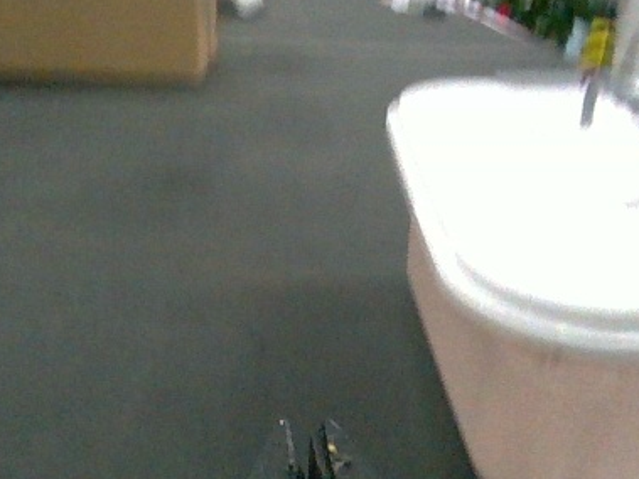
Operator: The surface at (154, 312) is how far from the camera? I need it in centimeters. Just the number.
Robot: 52.2
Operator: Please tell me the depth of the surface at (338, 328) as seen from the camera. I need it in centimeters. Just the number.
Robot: 52.1
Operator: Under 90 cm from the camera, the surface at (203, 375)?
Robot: Yes.
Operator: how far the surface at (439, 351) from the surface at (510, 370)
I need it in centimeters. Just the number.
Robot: 13.1
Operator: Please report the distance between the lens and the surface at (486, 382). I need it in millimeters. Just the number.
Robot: 346
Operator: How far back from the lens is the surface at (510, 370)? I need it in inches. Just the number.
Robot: 12.7
